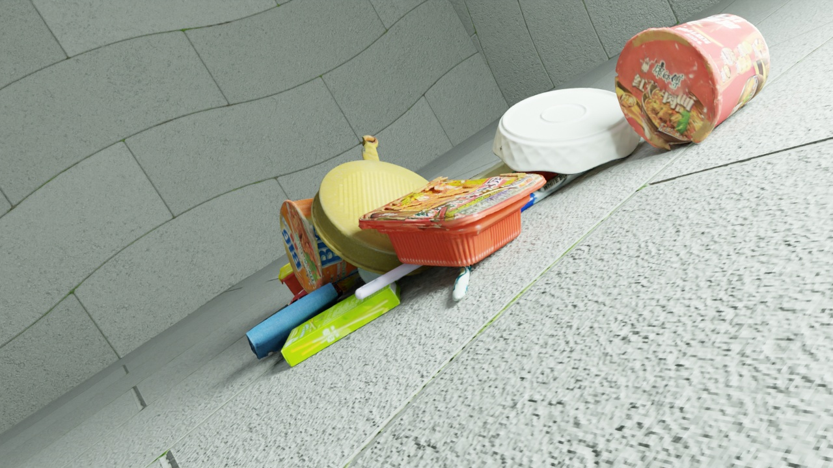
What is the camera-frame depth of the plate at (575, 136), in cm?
83.1
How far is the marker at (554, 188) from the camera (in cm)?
81.9
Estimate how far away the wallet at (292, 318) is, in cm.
83.3
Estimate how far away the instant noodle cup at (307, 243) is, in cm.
90.9
